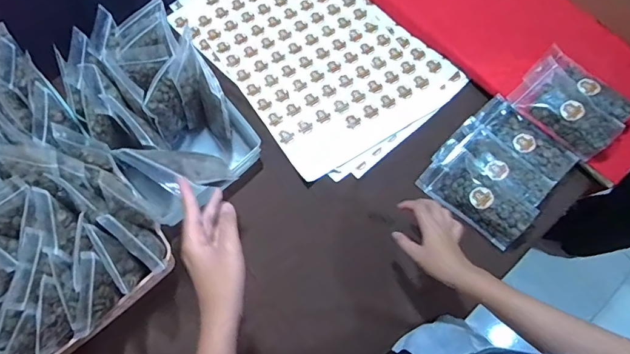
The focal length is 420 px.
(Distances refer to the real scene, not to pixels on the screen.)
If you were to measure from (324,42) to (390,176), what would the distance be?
0.966 feet

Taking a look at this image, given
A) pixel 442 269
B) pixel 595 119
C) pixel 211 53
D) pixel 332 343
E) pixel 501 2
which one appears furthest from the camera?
pixel 501 2

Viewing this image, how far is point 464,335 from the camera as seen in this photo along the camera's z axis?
58.0 cm

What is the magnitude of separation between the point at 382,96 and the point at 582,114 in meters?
0.32

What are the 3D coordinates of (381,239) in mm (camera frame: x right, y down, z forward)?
(107, 101, 697)

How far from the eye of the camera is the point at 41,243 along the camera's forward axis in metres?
0.52

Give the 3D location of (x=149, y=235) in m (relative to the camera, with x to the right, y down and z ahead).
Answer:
(-0.225, 0.079, 0.566)

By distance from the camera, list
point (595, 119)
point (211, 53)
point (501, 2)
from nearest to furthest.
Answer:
point (595, 119) → point (211, 53) → point (501, 2)

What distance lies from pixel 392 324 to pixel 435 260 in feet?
0.48

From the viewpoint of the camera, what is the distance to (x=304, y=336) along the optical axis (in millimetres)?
646

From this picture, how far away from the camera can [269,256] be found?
65.7 centimetres

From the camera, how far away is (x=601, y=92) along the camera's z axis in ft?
2.42

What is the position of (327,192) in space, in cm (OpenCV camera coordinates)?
(2.0, 2.6, 71.6)

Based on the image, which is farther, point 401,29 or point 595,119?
point 401,29

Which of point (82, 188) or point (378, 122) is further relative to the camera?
point (378, 122)

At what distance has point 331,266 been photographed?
2.181 feet

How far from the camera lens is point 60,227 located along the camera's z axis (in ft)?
1.80

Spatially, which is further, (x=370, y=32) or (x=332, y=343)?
(x=370, y=32)

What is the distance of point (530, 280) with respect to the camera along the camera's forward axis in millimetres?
1509

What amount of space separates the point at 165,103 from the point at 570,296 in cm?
147.7

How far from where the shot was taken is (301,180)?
28.14 inches

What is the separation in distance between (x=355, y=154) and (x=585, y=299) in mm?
1208

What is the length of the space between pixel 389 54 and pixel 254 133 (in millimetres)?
320
